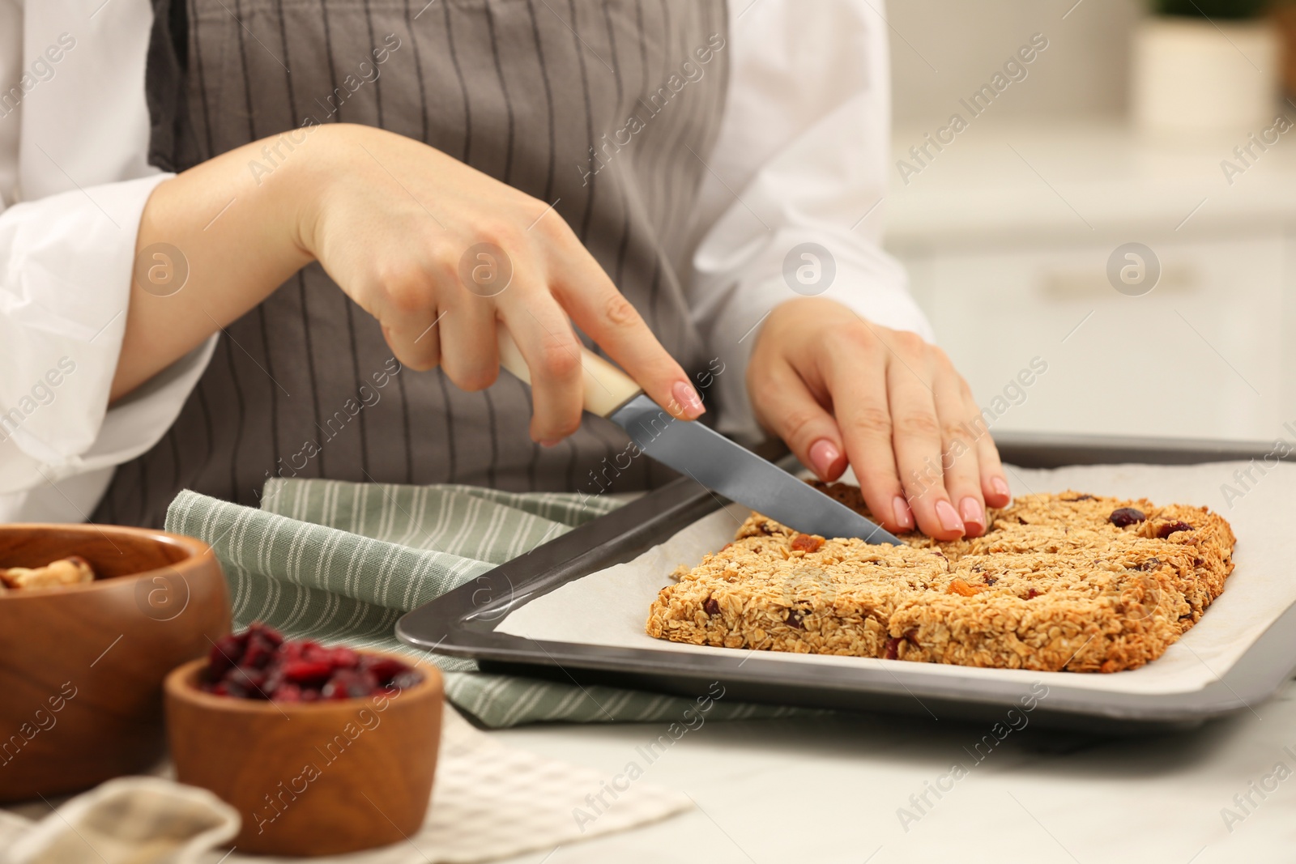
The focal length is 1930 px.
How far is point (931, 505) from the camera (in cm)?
99.7
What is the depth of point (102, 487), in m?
1.134
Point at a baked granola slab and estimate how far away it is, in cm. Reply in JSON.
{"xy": [965, 587], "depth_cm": 85.8}
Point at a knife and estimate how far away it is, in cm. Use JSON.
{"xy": [705, 453], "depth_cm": 98.3}
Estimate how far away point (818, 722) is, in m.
0.813
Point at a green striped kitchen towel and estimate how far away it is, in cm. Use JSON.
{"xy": [399, 572], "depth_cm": 89.7}
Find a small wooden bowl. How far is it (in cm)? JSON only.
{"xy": [309, 763], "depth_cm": 66.1}
